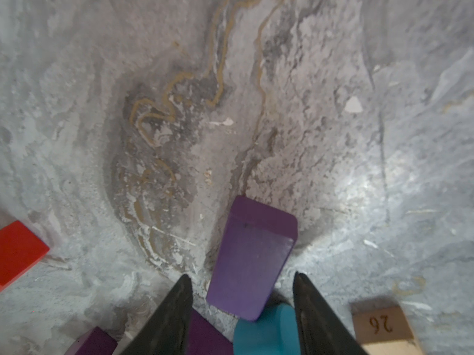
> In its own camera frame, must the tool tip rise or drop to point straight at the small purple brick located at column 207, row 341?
That's a move down.
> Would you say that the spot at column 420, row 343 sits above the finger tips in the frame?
Nope.
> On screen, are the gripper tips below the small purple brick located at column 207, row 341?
Nope.
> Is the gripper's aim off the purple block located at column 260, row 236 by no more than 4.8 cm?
yep
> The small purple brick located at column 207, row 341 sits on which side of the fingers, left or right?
Left, that's it.
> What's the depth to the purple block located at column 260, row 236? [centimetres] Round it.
Estimated at 9 cm.
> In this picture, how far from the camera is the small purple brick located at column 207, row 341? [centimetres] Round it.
Estimated at 14 cm.
